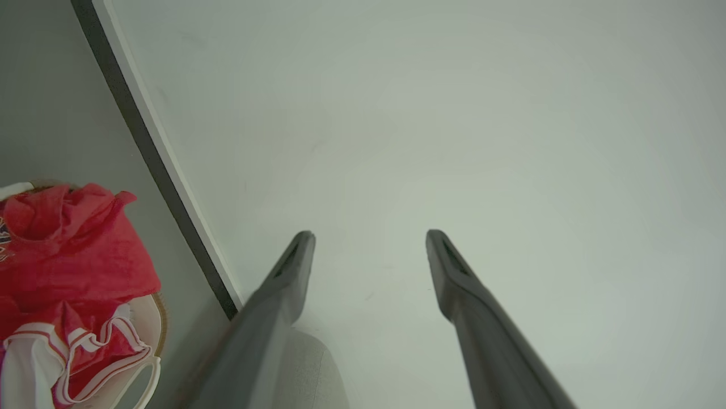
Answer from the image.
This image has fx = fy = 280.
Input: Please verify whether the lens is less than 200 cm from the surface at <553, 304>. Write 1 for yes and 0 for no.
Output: 1
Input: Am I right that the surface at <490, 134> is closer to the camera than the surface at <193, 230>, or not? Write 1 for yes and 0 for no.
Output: 1
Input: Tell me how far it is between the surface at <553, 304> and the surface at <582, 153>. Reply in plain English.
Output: The distance from the surface at <553, 304> to the surface at <582, 153> is 43.1 cm.
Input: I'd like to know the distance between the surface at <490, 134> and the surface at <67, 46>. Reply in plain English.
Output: The vector from the surface at <490, 134> to the surface at <67, 46> has a length of 75.5 cm.
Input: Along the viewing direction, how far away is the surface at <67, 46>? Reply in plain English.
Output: Along the camera's viewing axis, the surface at <67, 46> is 42.8 cm out.
